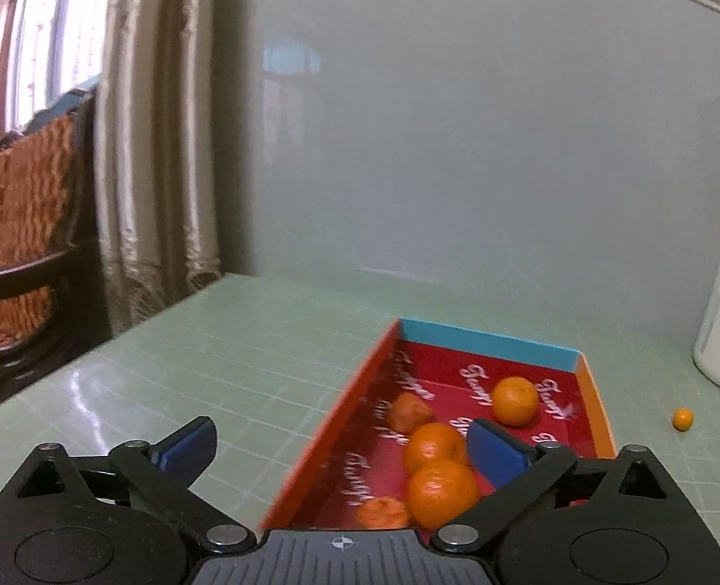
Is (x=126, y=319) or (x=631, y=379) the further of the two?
(x=126, y=319)

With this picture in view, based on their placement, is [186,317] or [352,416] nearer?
[352,416]

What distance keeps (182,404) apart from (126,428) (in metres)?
0.052

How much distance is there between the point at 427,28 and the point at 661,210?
0.392 m

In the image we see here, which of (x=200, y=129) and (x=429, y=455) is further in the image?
(x=200, y=129)

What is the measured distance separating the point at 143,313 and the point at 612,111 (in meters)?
0.746

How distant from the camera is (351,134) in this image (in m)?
0.534

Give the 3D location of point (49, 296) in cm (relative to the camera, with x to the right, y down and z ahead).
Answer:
(-58.6, -0.7, 57.8)

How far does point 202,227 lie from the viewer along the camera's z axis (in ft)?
1.953

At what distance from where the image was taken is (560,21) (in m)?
0.379

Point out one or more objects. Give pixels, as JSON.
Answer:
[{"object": "small orange", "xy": [682, 418]}]

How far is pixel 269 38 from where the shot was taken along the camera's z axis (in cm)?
53.0

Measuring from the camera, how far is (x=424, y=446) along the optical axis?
8.39 inches

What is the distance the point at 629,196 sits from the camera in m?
0.414

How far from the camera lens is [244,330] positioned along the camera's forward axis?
42.2 cm

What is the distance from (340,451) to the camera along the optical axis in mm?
219

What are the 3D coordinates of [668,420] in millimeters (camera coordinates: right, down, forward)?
(301, 114, 279)

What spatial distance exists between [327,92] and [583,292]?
457 mm
